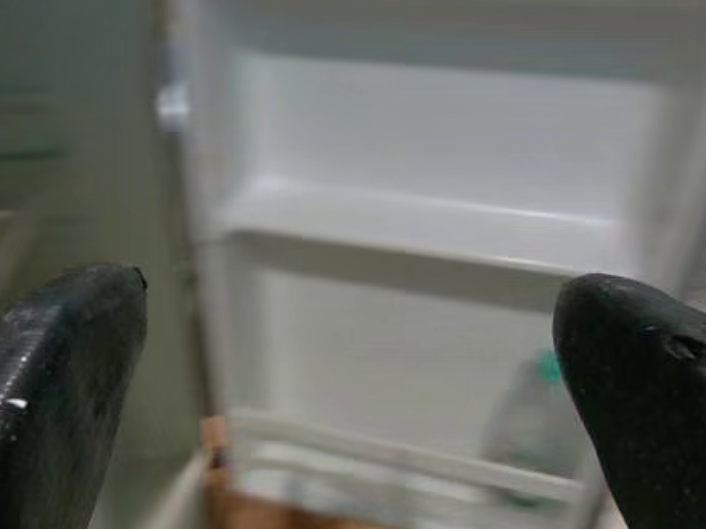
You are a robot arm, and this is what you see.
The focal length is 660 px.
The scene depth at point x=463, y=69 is 49.2 centimetres.
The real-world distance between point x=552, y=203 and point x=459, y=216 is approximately 7.4 centimetres.
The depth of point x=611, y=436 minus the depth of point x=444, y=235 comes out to -44.9 centimetres.
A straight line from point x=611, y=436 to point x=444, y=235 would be 45.3 centimetres long.
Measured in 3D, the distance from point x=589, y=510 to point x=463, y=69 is 41.3 centimetres.
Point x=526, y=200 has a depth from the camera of 53.6 centimetres.
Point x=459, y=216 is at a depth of 54.7 centimetres.
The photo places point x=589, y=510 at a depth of 61.2 centimetres.
